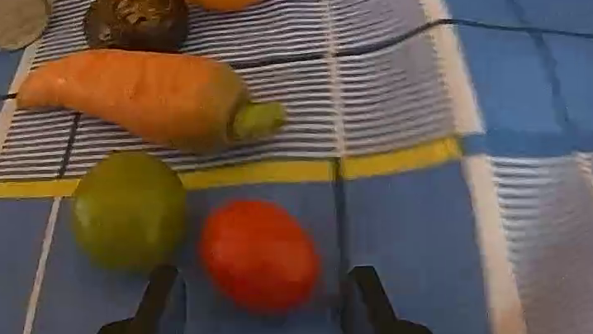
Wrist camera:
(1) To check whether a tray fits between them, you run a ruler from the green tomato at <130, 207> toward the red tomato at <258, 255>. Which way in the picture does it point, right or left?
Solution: Right.
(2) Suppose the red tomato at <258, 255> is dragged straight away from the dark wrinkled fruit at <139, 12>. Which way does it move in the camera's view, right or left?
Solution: Right.
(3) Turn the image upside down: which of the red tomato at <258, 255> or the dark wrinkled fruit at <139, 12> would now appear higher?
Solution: The red tomato.
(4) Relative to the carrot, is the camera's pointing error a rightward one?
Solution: Yes.
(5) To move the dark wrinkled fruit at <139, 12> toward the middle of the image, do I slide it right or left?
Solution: Right.
